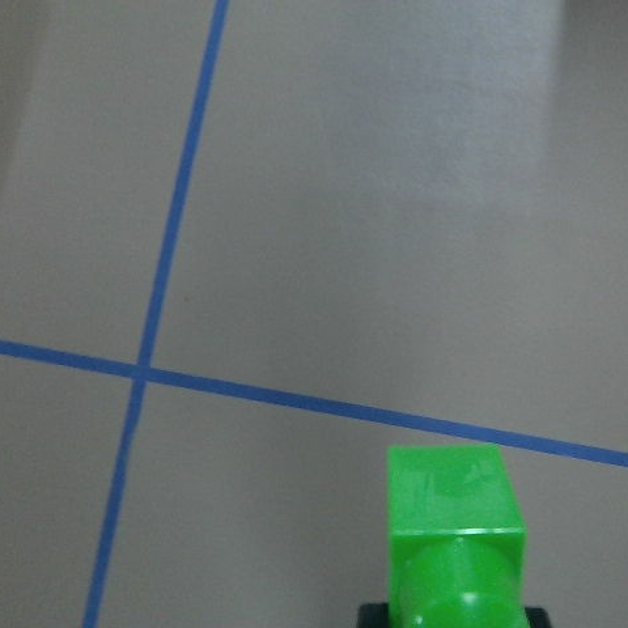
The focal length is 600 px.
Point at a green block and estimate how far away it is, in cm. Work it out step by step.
Position in the image: (458, 530)
Edges: (390, 537), (525, 536)
Size in the image = sqrt((525 - 390)**2 + (537 - 536)**2) = 135 px
True size ~ 2.9 cm
Depth = focal length * true size / size in the image = 600 * 2.9 / 135 = 12.9 cm
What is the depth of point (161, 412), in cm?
42.7
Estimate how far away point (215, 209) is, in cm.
44.0
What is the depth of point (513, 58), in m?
0.452
